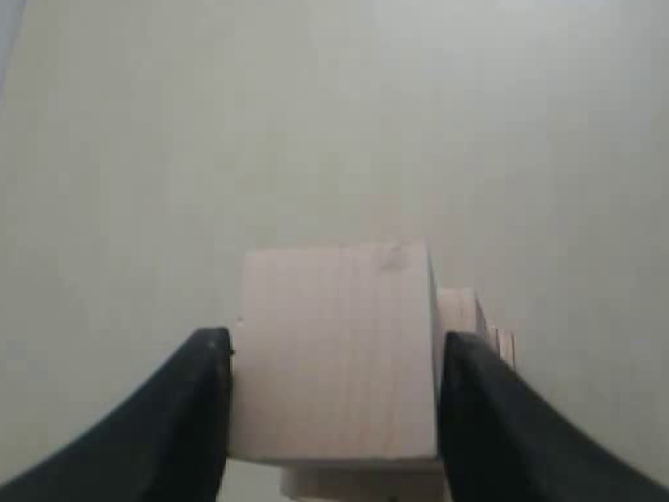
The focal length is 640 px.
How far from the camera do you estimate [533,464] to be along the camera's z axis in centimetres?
7.8

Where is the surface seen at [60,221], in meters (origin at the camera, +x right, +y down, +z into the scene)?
(-0.189, -0.021, 0.444)

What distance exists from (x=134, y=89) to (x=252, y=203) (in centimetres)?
14.4

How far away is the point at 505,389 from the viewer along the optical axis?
3.81 inches

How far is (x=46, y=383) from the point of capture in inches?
15.95

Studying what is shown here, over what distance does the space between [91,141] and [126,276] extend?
0.12 meters

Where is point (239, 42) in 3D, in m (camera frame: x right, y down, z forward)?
(-0.069, -0.151, 0.456)

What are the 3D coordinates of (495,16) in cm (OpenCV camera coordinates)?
(10.4, -15.1, 40.4)

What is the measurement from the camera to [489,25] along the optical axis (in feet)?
1.32

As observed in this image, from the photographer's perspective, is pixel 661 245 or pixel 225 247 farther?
pixel 225 247

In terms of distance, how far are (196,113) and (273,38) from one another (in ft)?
0.25

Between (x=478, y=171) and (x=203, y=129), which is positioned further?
(x=203, y=129)

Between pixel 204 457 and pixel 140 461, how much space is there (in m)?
0.02

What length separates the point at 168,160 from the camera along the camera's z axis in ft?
1.44

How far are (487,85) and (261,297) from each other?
1.027ft

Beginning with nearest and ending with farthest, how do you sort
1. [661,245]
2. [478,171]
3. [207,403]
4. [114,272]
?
[207,403] < [661,245] < [478,171] < [114,272]

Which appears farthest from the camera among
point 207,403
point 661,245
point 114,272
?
point 114,272

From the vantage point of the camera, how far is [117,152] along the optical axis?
0.45 m

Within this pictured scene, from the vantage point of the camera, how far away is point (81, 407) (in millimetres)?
393

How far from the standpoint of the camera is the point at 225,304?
1.276 feet

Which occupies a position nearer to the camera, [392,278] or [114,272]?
[392,278]

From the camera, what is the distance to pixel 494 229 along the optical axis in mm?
358

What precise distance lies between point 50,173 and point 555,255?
349 millimetres
